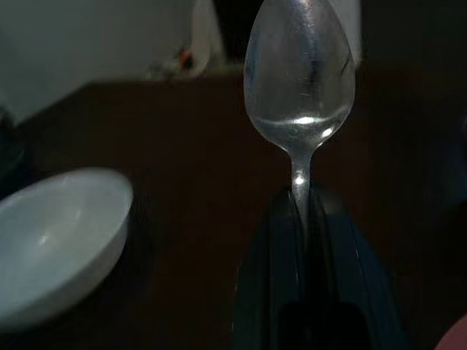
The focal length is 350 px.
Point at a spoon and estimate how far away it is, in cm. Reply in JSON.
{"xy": [298, 71], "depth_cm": 12.0}
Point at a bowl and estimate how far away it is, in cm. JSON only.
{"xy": [59, 231], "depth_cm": 35.3}
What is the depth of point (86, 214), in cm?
36.0
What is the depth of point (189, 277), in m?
0.288
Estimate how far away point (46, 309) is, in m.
0.260
